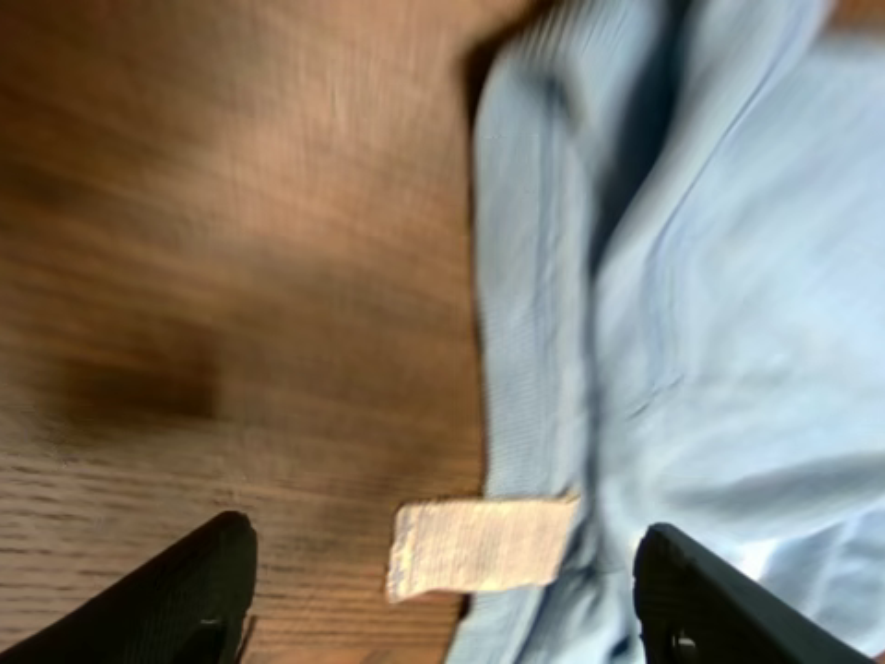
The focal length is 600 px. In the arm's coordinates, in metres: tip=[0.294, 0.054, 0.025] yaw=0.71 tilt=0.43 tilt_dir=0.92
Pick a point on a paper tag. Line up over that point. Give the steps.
Paper tag: pixel (474, 545)
Going straight down, the gripper lands at: (376, 436)
Error right in the image ≈ 0.023 m
Error up in the image ≈ -0.036 m
Image right, in the arm's axes = (cos(yaw), sin(yaw)) = (cos(0.71), sin(0.71)) = (0.758, 0.652)
Image up, in the arm's axes = (-sin(yaw), cos(yaw)) = (-0.652, 0.758)
Move = error right × image right + error up × image up = 0.023 × (0.758, 0.652) + (-0.036) × (-0.652, 0.758) = (0.041, -0.012) m
New position = tip + move = (0.294, 0.054) + (0.041, -0.012) = (0.335, 0.042) m
Distance to move = √(0.041² + (-0.012)²) = 0.043 m
Lined up before the move (within 0.02 m)? 0.043 ≥ 0.02, so no
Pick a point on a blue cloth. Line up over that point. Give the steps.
Blue cloth: pixel (756, 192)
Going straight down, the gripper lands at: (376, 436)
Error right in the image ≈ 0.095 m
Error up in the image ≈ 0.046 m
Image right, in the arm's axes = (cos(yaw), sin(yaw)) = (cos(0.71), sin(0.71)) = (0.758, 0.652)
Image up, in the arm's axes = (-sin(yaw), cos(yaw)) = (-0.652, 0.758)
Move = error right × image right + error up × image up = 0.095 × (0.758, 0.652) + 0.046 × (-0.652, 0.758) = (0.042, 0.097) m
New position = tip + move = (0.294, 0.054) + (0.042, 0.097) = (0.336, 0.151) m
Distance to move = √(0.042² + 0.097²) = 0.106 m
Lined up before the move (within 0.02 m)? 0.106 ≥ 0.02, so no
